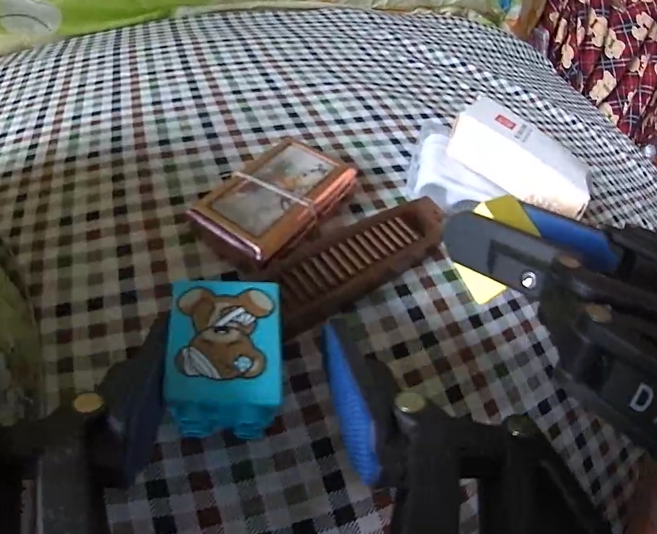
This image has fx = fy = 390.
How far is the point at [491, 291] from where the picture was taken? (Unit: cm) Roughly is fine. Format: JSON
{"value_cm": 12}

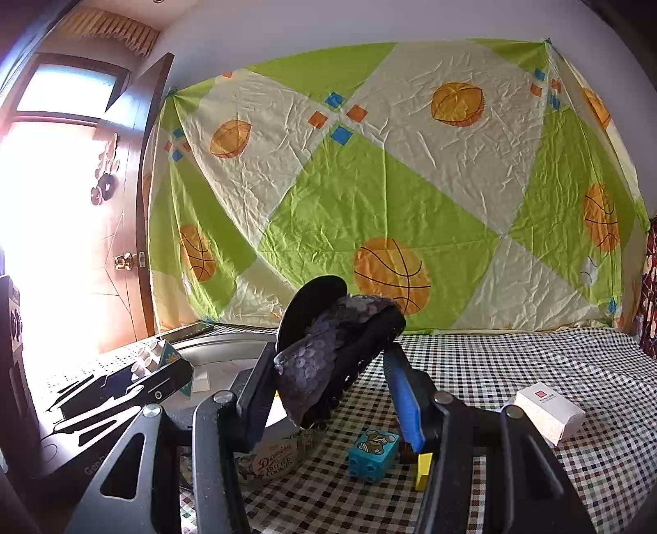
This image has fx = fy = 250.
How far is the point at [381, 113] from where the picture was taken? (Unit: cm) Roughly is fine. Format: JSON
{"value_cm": 45}

